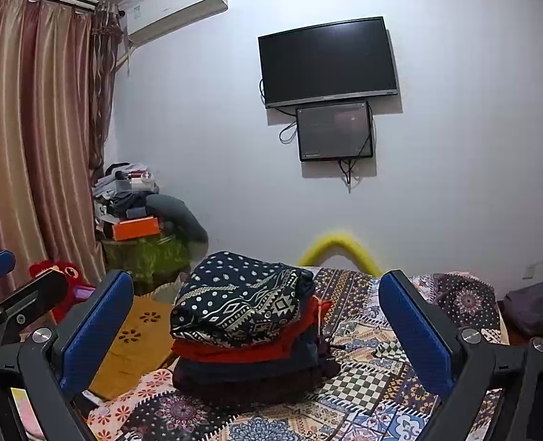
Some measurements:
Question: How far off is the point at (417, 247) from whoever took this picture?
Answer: 1.49 meters

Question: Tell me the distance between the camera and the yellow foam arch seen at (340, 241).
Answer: 1.60 meters

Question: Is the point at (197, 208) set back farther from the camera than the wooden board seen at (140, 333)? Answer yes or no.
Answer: yes

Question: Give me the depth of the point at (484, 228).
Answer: 1.32 meters

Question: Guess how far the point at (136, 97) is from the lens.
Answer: 1.92 meters

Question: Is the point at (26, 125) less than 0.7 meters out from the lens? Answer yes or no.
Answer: no

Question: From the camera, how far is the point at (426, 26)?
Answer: 1.16 meters

